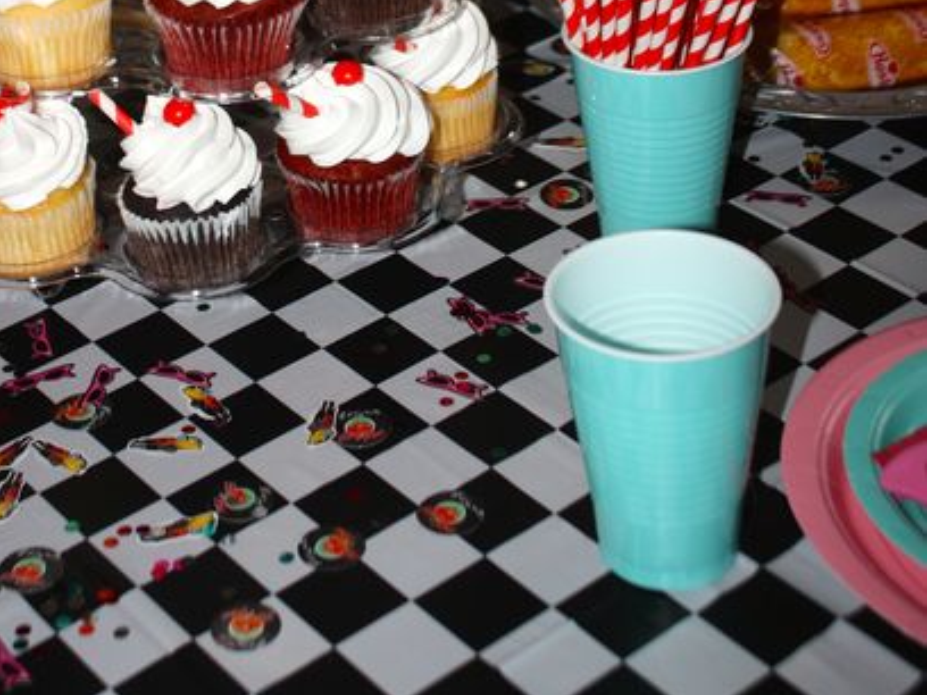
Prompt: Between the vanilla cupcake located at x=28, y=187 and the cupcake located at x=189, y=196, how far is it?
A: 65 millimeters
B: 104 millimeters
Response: A

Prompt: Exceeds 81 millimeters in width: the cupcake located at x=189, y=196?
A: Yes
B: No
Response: B

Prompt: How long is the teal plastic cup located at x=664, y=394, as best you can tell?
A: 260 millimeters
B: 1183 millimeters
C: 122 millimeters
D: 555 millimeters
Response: C

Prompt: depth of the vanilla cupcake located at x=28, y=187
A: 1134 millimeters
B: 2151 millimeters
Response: A

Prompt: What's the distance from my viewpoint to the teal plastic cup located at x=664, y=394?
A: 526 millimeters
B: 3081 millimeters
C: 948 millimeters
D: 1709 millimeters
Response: C

